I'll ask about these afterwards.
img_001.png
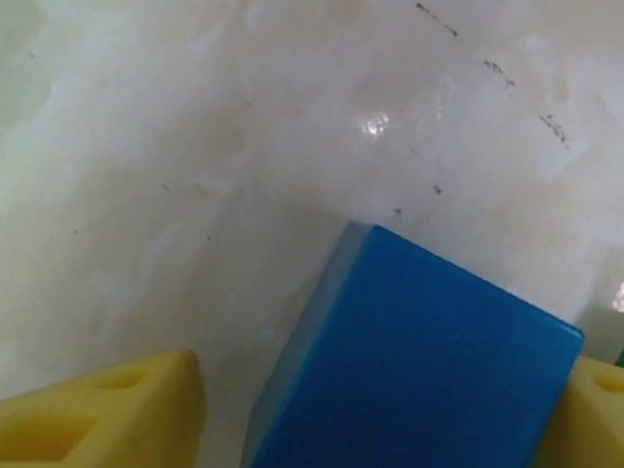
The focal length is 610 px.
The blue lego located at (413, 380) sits 0.02 metres from the gripper's fingertips.
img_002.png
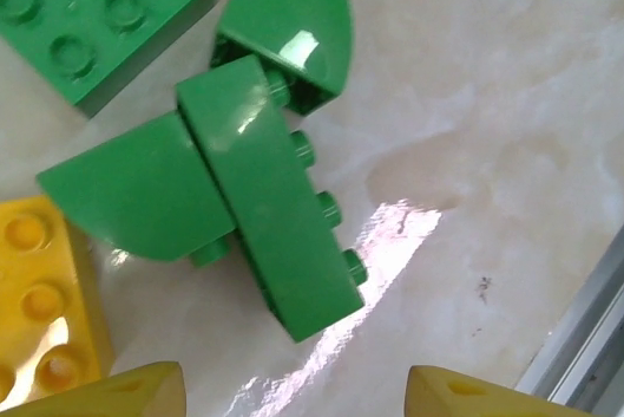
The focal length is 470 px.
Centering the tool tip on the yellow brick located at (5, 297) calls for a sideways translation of 0.06 metres to the left.
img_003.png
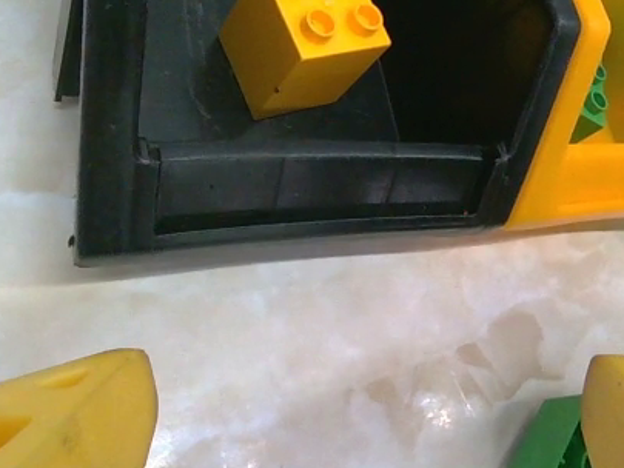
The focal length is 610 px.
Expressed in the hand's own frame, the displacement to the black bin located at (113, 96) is 0.05 metres to the left, 0.03 metres up and 0.04 metres forward.
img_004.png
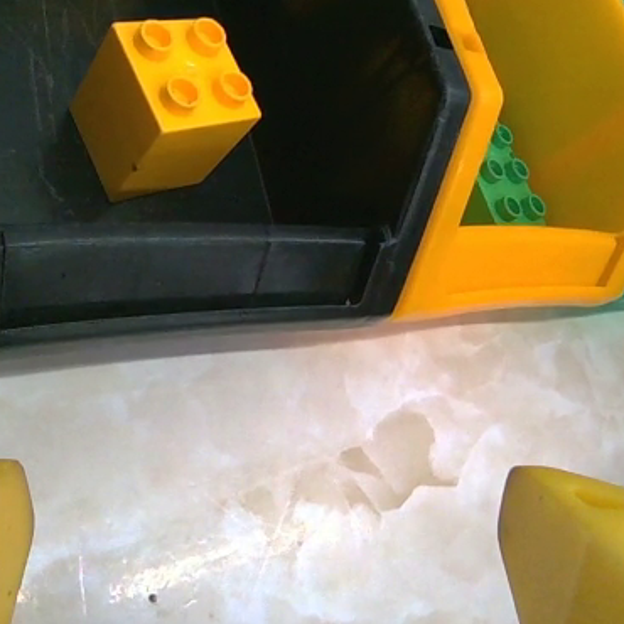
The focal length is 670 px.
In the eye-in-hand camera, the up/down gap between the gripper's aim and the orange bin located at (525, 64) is 0.02 metres up.
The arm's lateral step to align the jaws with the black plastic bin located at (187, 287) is 0.02 metres to the left.
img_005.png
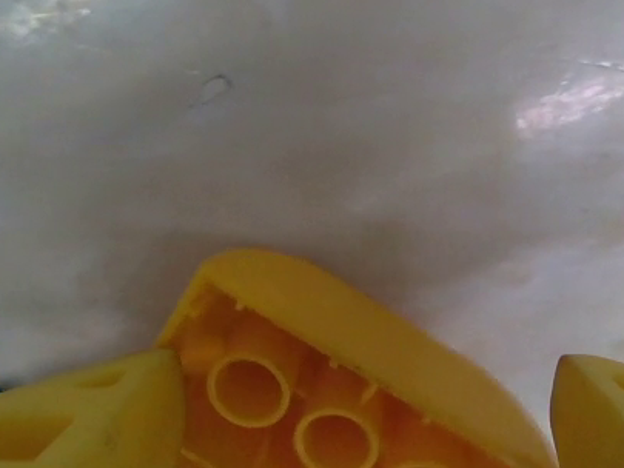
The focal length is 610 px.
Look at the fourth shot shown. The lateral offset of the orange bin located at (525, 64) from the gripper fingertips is 0.11 metres to the right.
